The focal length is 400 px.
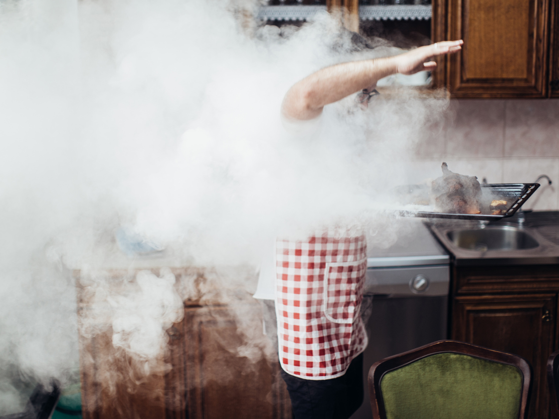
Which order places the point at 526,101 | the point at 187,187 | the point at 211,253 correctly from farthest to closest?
1. the point at 526,101
2. the point at 211,253
3. the point at 187,187

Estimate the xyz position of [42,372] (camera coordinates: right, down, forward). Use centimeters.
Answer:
(-102, 70, 173)

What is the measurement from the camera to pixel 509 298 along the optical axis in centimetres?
178

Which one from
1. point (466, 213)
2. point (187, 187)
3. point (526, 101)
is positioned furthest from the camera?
point (526, 101)

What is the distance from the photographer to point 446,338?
179 cm

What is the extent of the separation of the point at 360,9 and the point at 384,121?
2.21 feet

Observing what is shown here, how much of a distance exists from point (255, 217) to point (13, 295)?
0.92 m

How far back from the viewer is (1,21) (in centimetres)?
125

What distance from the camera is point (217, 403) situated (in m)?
1.80

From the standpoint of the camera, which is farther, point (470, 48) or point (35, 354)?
point (470, 48)

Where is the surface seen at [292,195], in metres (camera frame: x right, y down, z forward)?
(0.04, -0.04, 1.29)

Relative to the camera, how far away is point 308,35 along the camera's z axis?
1.63 metres

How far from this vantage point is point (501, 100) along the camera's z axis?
2.37 m

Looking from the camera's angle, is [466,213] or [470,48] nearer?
[466,213]

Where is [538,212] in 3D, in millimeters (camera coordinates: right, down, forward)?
(1540, 16, 2398)

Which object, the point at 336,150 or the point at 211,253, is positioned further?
the point at 211,253

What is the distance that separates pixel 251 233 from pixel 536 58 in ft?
5.60

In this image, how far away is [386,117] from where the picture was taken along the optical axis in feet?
6.12

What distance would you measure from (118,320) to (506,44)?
7.39 feet

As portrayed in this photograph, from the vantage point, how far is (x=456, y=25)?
200 cm

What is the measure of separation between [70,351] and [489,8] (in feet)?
8.25

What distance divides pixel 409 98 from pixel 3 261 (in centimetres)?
189

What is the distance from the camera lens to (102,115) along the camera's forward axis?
152 cm
